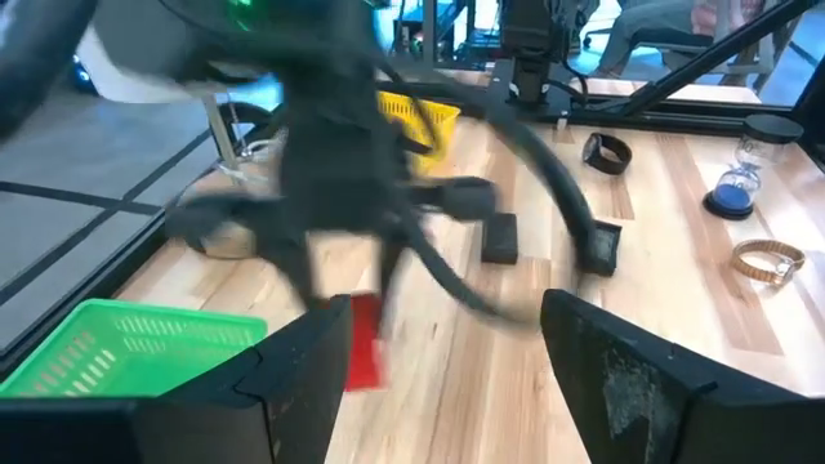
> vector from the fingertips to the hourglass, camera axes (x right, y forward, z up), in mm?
(310, 261, 113)
